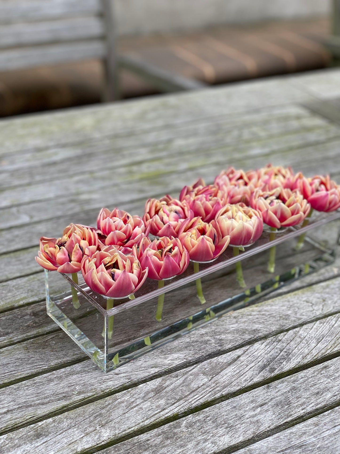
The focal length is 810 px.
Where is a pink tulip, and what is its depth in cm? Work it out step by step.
Position in the image: (113, 273)
Endpoints: (81, 266), (145, 279)
Span in pixels = √((145 − 81)² + (279 − 266)²) = 65 px
Physical span ≈ 5.8 cm
Distance from the camera = focal length × physical span / span in pixels = 810 × 5.8 / 65 = 72.3 cm
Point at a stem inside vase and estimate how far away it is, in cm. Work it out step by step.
Position in the image: (272, 251)
Endpoints: (271, 272), (273, 227)
Span in pixels = √((273 − 271)² + (272 − 227)²) = 45 px
Physical span ≈ 5.0 cm
Distance from the camera = focal length × physical span / span in pixels = 810 × 5.0 / 45 = 90.0 cm
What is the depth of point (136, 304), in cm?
74.5
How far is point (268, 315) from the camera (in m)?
0.852
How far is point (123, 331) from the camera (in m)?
0.764
